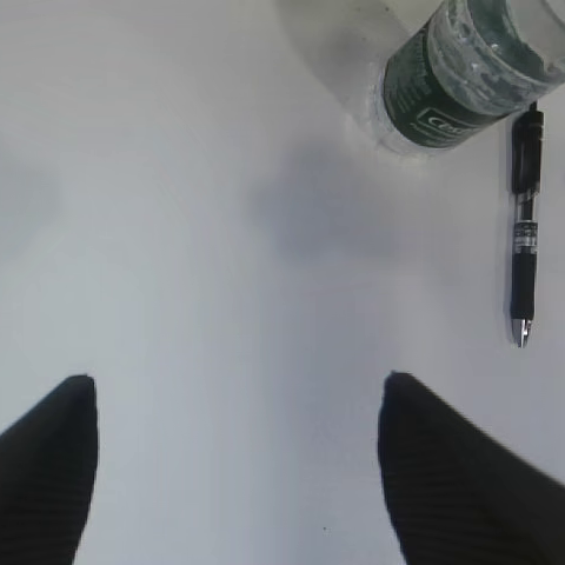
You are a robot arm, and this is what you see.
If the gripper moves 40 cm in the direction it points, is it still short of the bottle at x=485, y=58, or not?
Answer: No
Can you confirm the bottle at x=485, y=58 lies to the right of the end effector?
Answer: Yes
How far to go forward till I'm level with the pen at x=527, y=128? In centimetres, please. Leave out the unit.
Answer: 24.9
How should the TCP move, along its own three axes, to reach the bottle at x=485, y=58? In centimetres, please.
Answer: 10.0 right, 6.6 up, 14.7 forward
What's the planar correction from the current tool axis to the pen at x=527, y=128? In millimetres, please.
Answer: 172 right, 23 up
